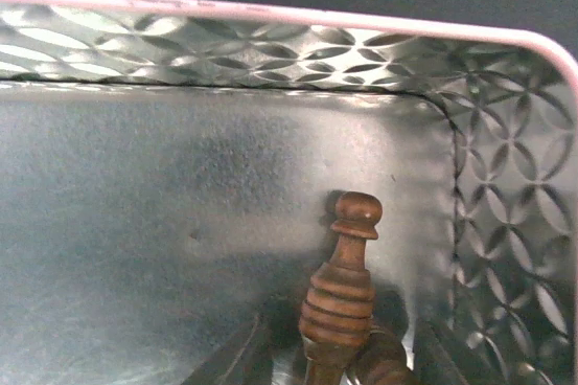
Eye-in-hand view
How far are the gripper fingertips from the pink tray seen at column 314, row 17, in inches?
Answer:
The gap is 2.8 inches.
